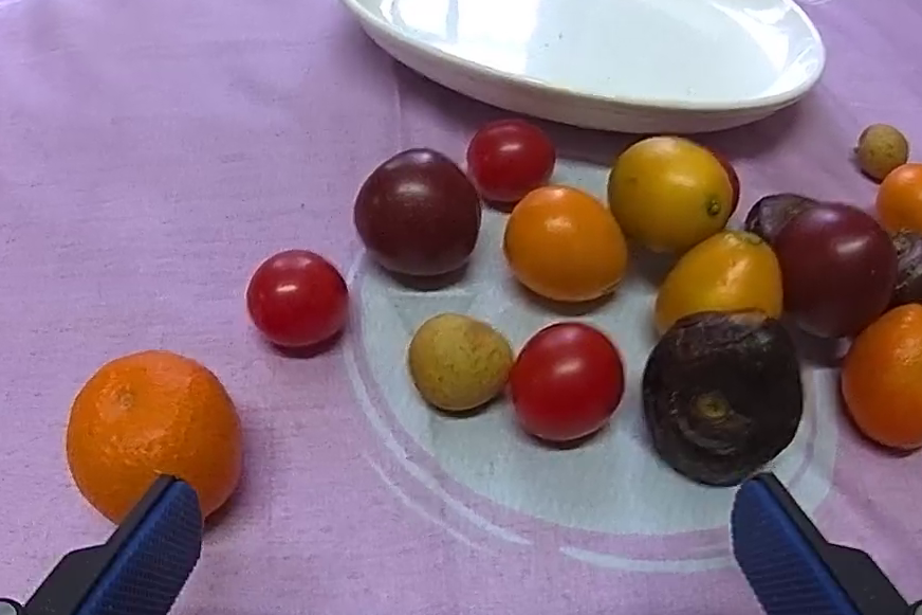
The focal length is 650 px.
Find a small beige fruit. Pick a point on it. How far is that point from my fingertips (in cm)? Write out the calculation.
Where the fingertips would meet: at (464, 470), depth ≈ 13.1 cm
Small beige fruit: at (460, 361), depth ≈ 16.3 cm
Ahead = object depth - fingertip depth = 16.3 - 13.1 = 3.2 cm
Right of the fingertips ≈ -0.1 cm
Down from the fingertips ≈ -2.0 cm
Distance = √(ahead² + right² + down²) = √(3.2² + (-0.1)² + (-2.0)²) = 3.8 cm
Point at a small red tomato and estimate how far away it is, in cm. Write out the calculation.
Location: (566, 375)
Edges: (511, 400), (622, 363)
Apparent span = √((622 - 511)² + (400 - 363)²) = 117 px
True span ≈ 3.0 cm
Depth = focal length × true span / apparent span = 650 × 3.0 / 117 = 16.7 cm
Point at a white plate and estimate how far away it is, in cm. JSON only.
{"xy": [571, 17], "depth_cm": 32.3}
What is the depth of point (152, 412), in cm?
13.3
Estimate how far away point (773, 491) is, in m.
0.098
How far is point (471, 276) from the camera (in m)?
0.208
